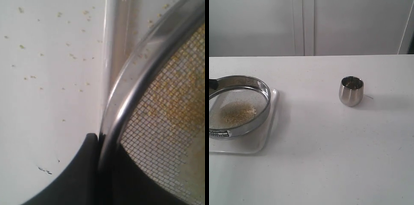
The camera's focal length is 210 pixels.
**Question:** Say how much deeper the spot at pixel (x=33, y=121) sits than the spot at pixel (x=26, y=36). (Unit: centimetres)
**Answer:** 2.6 cm.

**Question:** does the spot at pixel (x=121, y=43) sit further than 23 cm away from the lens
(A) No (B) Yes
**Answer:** (A) No

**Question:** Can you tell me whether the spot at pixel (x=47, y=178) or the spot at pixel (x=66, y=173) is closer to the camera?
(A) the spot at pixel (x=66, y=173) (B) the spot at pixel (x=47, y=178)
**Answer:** (A) the spot at pixel (x=66, y=173)

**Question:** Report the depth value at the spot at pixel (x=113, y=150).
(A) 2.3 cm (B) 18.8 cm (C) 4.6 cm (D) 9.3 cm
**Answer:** (D) 9.3 cm

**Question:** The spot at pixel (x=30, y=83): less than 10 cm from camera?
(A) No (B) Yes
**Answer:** (A) No

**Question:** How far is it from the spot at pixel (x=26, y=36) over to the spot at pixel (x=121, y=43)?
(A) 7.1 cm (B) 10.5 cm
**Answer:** (A) 7.1 cm

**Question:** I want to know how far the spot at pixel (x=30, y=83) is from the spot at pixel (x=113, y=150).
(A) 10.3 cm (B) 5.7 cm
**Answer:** (A) 10.3 cm

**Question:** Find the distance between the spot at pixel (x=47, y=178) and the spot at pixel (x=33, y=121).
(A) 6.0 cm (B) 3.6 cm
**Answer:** (A) 6.0 cm

